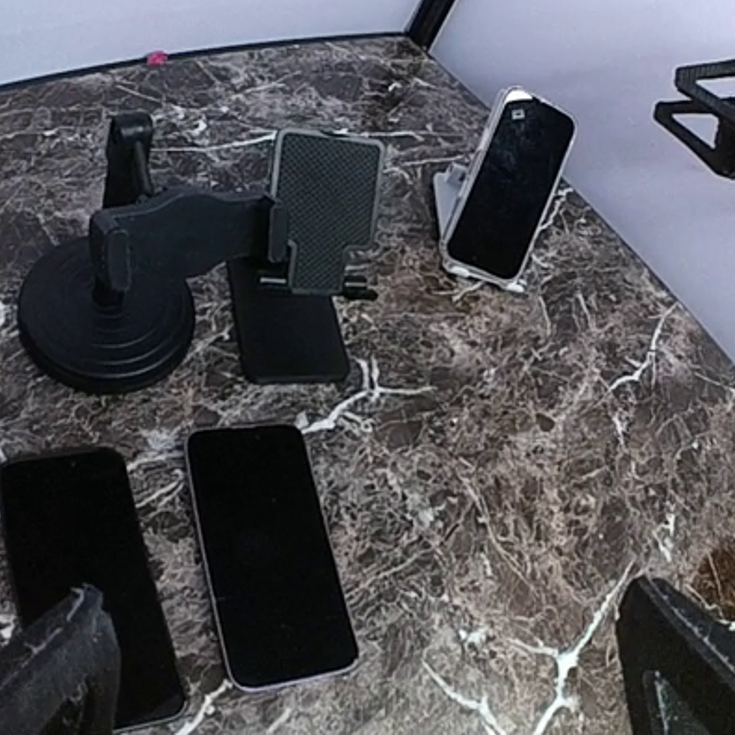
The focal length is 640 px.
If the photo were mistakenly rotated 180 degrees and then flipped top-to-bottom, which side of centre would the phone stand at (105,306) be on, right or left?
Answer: Right.
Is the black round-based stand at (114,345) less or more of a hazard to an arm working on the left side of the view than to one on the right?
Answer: More.
